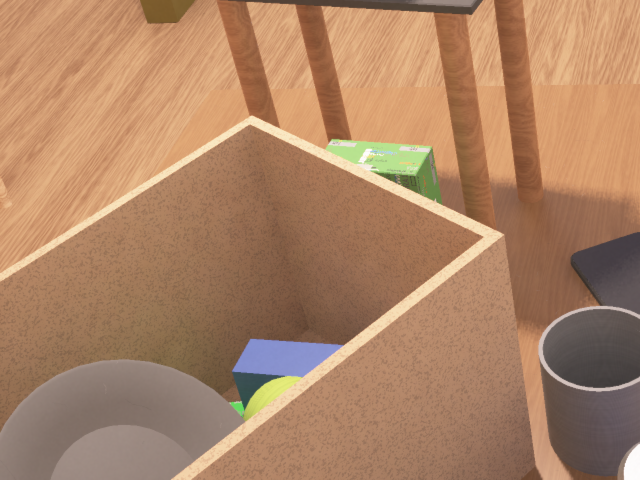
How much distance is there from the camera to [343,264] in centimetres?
87.8

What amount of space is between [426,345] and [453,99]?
10.82 inches

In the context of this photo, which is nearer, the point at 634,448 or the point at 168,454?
the point at 634,448

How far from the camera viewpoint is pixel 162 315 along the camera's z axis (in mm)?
882

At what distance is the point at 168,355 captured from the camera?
0.902m

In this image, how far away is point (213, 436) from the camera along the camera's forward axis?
788mm

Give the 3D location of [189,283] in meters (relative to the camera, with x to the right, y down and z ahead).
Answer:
(-0.102, 0.034, 0.889)

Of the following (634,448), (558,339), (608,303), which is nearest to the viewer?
(634,448)

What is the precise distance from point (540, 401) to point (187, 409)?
28.0 centimetres

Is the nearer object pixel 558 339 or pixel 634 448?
pixel 634 448

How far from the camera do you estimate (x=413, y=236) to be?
0.772 metres

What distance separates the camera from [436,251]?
76.0 centimetres

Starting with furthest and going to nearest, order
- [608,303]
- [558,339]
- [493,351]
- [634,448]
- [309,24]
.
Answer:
1. [309,24]
2. [608,303]
3. [558,339]
4. [493,351]
5. [634,448]

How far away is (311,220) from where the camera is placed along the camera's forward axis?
0.879 m

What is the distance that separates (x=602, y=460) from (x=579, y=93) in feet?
1.694

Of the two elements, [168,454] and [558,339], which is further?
[558,339]

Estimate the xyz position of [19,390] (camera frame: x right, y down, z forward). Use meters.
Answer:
(-0.217, 0.109, 0.819)

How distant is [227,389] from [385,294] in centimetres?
18.9

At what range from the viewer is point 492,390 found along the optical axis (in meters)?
0.760

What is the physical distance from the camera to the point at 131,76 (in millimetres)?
2764

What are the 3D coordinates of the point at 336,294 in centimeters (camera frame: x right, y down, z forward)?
(1.3, 4.4, 91.8)

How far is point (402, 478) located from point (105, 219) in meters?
0.280

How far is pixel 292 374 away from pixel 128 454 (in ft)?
0.462
